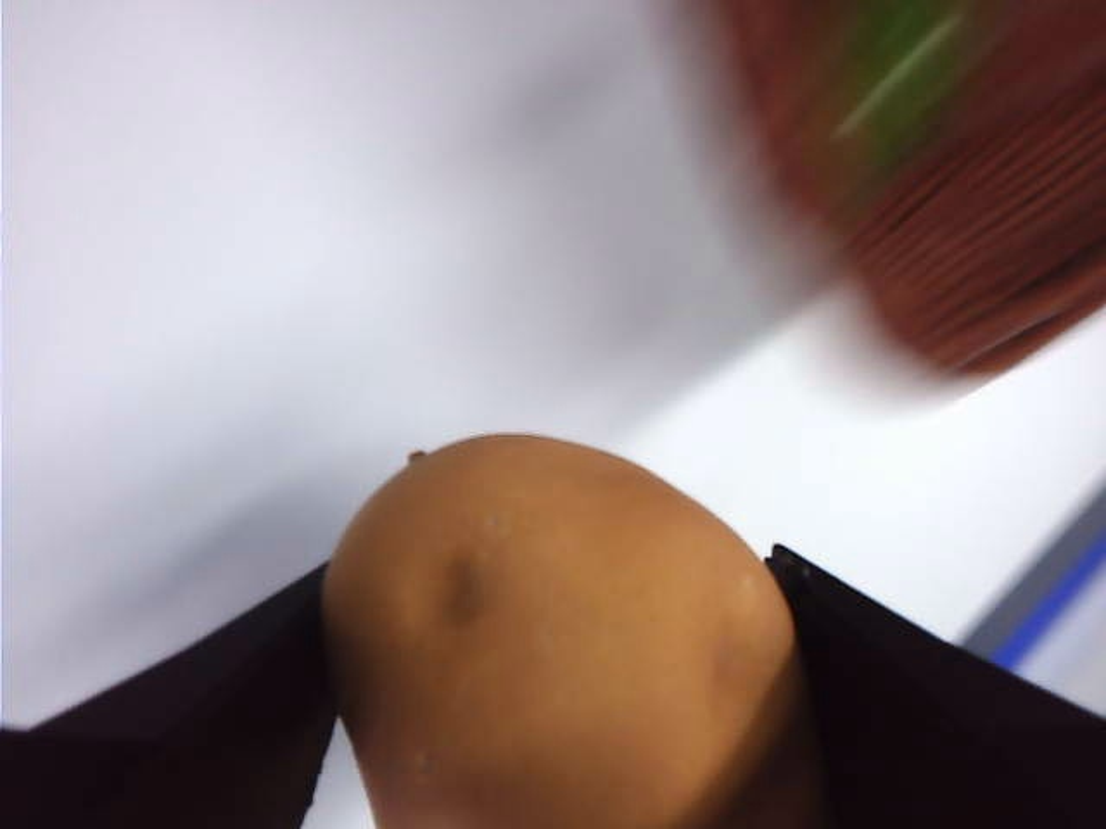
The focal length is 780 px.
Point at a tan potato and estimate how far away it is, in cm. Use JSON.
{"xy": [562, 646], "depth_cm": 8.7}
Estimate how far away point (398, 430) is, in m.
0.287
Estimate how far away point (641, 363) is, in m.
0.317
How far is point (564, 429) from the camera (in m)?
0.304
